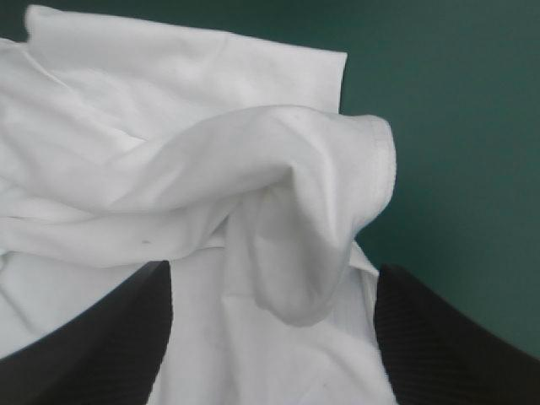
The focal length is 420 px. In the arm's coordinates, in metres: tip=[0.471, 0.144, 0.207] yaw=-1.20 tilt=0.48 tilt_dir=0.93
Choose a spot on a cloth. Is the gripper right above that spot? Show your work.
Cloth: at (251, 218)
Going straight down, the gripper lands at: (326, 247)
Error right in the image ≈ -0.041 m
Error up in the image ≈ 0.017 m
Image right, in the arm's axes = (cos(yaw), sin(yaw)) = (cos(-1.20), sin(-1.20)) = (0.362, -0.932)
Image up, in the arm's axes = (-sin(yaw), cos(yaw)) = (0.932, 0.362)
Move = error right * image right + error up * image up = -0.041 * (0.362, -0.932) + 0.017 * (0.932, 0.362) = (0.001, 0.044) m
Target = tip + move = (0.471, 0.144) + (0.001, 0.044) = (0.472, 0.188) m
Length of the move = sqrt(0.001^2 + 0.044^2) = 0.044 m
Lined up (within 0.02 m)? 0.044 >= 0.02, so no
